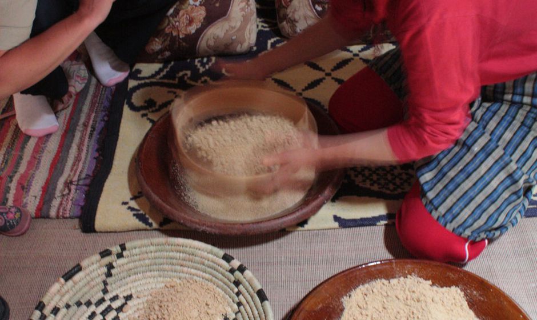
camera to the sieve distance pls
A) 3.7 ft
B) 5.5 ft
B
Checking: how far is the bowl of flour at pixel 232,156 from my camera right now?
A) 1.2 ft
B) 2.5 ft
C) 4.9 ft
C
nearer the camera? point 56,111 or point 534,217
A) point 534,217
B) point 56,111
A
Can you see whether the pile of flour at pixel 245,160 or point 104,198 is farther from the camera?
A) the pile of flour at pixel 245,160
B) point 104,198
B
